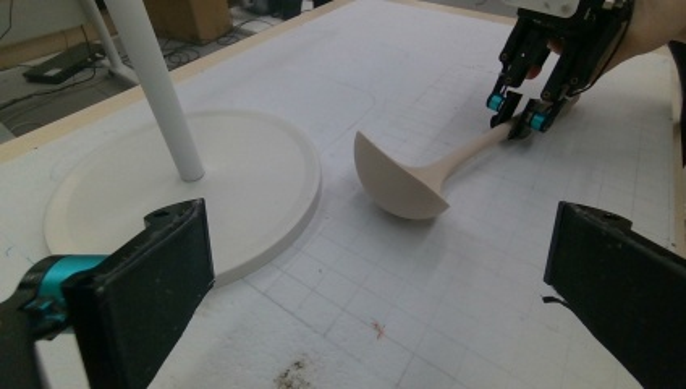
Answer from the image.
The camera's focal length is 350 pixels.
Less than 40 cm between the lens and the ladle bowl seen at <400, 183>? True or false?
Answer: true
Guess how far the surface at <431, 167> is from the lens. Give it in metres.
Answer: about 0.288 m
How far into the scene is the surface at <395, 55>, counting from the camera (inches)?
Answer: about 20.4 in
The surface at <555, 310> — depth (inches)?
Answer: about 8.2 in
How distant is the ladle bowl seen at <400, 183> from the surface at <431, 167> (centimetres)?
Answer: about 7.1 cm
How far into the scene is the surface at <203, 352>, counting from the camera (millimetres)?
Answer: about 188 mm
